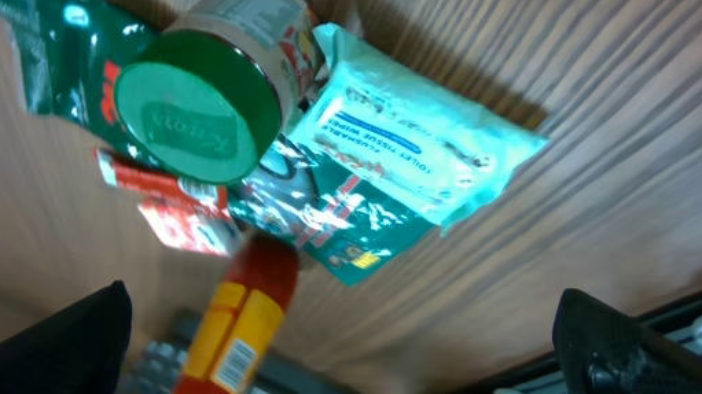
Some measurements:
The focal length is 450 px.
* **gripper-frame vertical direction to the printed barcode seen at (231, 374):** down
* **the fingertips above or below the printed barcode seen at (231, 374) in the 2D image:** above
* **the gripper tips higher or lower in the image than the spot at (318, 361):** higher
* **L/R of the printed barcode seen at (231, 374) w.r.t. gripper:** left
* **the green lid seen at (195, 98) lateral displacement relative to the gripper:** 57 mm to the left
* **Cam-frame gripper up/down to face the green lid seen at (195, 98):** up
